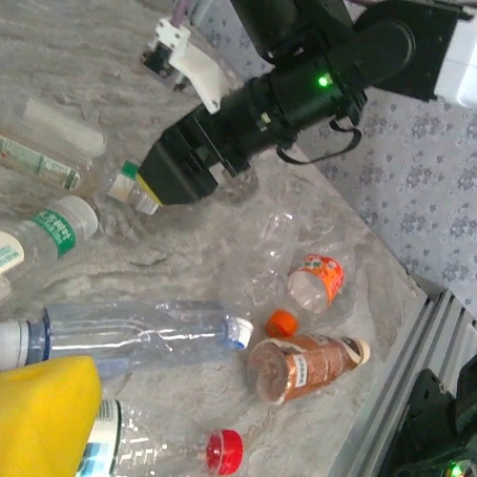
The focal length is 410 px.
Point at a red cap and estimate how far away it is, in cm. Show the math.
Pixel: (224, 448)
Opposite edges: (206, 452), (243, 452)
Span in the image = 243 − 206 = 37 px
Real span ≈ 2.8 cm
Depth = focal length × real span ÷ span in the image = 410 × 2.8 ÷ 37 = 31.0 cm
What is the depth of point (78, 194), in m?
0.408
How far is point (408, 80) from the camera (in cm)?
27.8
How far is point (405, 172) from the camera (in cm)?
72.1
